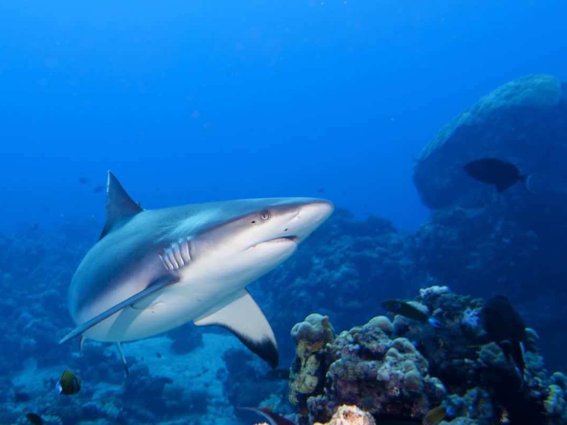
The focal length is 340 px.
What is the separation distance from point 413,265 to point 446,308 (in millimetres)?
13832

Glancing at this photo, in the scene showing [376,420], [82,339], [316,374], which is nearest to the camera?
[376,420]

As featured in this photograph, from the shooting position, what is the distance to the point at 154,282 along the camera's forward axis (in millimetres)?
3345

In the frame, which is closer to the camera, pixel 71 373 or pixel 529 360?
pixel 529 360

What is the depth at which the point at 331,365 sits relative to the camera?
3000mm

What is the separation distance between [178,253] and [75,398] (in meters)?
11.9

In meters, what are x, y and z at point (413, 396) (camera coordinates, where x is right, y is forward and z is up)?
(1.02, 2.59, -1.44)

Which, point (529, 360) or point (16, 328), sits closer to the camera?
point (529, 360)

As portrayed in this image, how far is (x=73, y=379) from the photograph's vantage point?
5.48 metres

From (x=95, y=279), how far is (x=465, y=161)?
62.0ft

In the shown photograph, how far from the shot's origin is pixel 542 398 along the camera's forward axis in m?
3.12

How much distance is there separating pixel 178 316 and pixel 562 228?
16.5m

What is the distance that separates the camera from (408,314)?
354 centimetres

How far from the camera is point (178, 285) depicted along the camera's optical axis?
3364 millimetres

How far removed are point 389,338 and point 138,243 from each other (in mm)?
2898

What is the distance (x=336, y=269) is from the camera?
16.6 metres

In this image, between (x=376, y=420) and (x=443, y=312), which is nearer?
(x=376, y=420)

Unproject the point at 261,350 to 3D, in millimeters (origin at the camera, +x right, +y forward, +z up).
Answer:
(-277, 4277, -1764)

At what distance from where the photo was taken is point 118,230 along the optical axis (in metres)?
4.63

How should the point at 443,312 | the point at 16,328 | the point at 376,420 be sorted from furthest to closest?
the point at 16,328, the point at 443,312, the point at 376,420

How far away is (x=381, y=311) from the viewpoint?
1440cm

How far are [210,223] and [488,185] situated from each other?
1683 cm

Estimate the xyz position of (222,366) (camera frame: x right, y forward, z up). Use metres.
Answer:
(-2.69, 15.01, -6.85)
